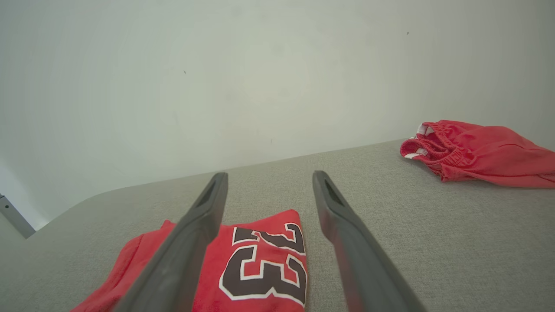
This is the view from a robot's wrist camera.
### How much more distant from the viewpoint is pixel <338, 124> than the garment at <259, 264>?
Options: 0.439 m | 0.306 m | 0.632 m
0.439 m

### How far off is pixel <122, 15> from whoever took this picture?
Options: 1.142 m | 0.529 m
0.529 m

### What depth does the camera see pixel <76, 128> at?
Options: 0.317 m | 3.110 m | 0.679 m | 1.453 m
0.679 m

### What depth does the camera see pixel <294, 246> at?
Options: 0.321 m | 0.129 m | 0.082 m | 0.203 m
0.203 m

